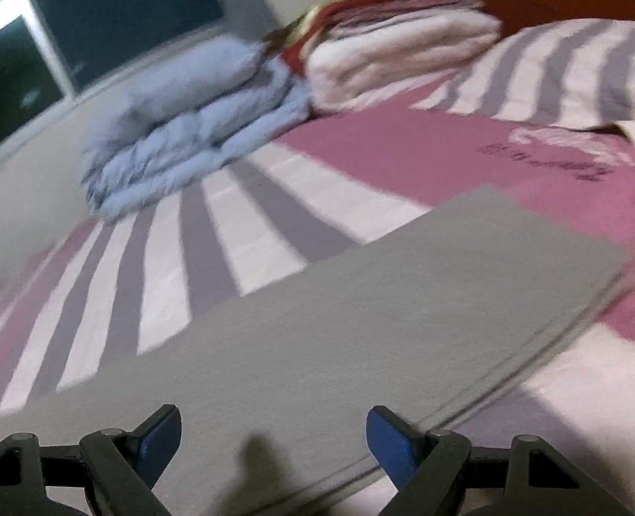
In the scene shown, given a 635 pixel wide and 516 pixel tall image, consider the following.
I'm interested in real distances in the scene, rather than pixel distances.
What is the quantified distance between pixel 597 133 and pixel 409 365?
38.9cm

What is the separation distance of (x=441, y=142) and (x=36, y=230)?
174.5cm

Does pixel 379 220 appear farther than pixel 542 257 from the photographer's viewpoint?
Yes

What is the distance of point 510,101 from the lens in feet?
1.674

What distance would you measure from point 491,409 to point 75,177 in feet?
5.997

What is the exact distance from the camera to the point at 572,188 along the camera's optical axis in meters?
0.291

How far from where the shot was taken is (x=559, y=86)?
431mm

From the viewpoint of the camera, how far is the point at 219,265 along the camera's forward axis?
0.389 meters

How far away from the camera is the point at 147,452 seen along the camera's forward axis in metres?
0.090

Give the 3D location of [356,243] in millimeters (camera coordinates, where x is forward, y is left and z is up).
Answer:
(324, -31, 12)

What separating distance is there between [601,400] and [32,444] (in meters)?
0.204

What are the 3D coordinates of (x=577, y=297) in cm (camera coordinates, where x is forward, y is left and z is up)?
(18.2, -13.9, -1.6)

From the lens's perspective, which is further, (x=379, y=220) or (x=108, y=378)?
(x=379, y=220)

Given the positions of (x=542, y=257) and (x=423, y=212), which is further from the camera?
(x=423, y=212)

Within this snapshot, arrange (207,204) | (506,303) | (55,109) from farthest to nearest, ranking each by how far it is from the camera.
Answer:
(55,109) > (207,204) > (506,303)

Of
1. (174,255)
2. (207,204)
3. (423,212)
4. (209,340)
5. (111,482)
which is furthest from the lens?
(207,204)

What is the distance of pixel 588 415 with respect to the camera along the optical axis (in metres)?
0.135

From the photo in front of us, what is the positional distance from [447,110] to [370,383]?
0.541m

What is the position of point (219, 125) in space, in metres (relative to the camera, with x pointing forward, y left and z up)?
(0.825, 0.205, 0.291)

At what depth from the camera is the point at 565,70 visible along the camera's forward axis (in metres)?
0.422

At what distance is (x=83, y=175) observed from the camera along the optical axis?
2.543ft

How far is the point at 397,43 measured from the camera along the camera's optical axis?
0.796m

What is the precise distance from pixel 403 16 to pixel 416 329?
844 mm
